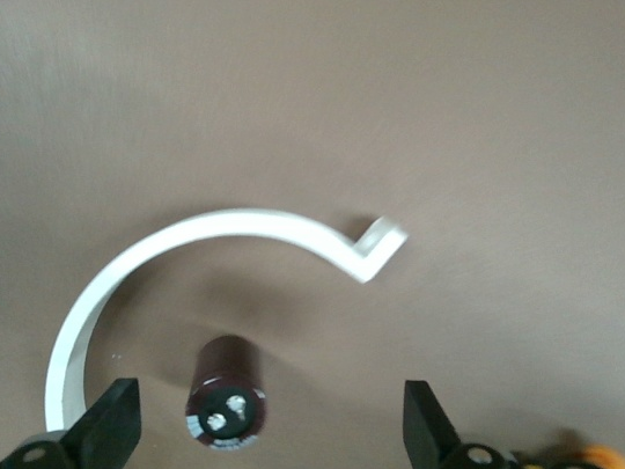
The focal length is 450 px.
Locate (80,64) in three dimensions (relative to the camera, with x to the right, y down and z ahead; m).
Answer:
(-0.097, -0.071, 0.183)

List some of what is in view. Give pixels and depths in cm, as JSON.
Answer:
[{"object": "white curved clamp", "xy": [215, 233], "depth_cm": 17.5}, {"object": "capacitor", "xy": [225, 397], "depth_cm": 15.9}]

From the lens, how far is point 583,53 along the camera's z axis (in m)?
0.21

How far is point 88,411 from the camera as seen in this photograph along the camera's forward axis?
0.406ft

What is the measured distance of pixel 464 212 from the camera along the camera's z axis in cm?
21.3

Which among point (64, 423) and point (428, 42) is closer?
point (64, 423)

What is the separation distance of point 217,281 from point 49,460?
0.346 ft

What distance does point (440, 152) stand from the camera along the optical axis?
208mm

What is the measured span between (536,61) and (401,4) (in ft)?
0.23

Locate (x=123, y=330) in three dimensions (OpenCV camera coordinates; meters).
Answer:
(-0.084, 0.043, 0.196)

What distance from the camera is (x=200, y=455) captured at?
20.7 cm

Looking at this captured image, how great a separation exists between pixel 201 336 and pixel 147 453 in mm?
61

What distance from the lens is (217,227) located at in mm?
175

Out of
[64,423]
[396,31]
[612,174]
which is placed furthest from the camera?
[612,174]

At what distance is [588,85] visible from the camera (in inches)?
8.42

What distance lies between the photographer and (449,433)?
118 millimetres

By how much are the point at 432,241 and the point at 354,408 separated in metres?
0.09

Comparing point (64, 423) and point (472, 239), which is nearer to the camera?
point (64, 423)
